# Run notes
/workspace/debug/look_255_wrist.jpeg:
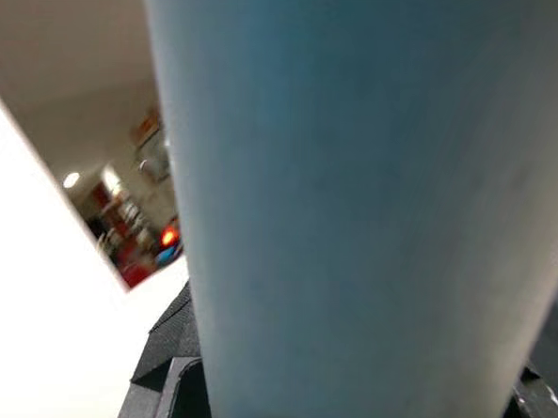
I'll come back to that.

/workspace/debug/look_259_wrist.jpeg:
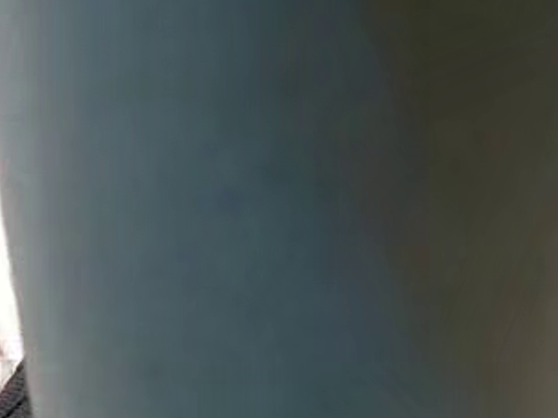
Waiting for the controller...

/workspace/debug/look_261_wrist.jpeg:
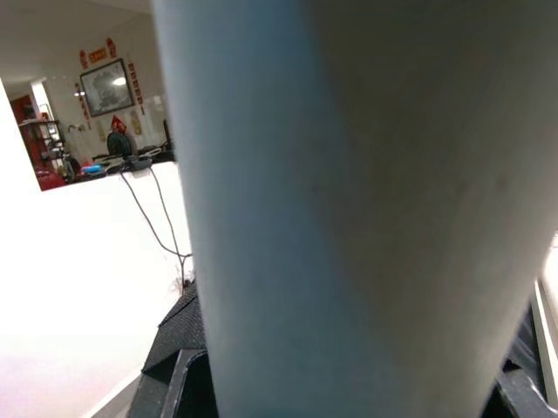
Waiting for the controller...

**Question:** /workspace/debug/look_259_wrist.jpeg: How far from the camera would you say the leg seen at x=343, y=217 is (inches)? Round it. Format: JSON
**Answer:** {"value_in": 2}

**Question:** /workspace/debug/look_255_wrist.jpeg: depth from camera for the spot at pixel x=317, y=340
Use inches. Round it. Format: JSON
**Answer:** {"value_in": 2}

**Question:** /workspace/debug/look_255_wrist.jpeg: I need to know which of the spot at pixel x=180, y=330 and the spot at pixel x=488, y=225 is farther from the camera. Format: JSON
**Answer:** {"value": "spot at pixel x=180, y=330"}

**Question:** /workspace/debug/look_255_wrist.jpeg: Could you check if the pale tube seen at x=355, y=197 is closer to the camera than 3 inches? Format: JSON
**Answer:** {"value": true}

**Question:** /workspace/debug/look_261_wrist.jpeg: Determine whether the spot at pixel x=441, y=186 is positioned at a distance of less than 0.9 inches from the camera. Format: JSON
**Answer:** {"value": false}

